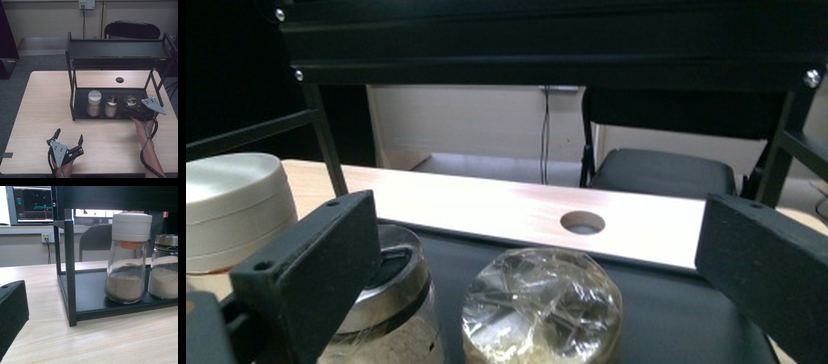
pixel 458,205 distance from lens (centimetres): 47.1
depth of pixel 797,188 (centimetres): 140.6
deeper of pixel 555,112 and pixel 465,78: pixel 555,112
pixel 515,58 depth value (centimetres): 23.2
pixel 444,121 z distance from camera (centimetres): 174.4
pixel 446,226 depth estimate (centimetres): 41.5
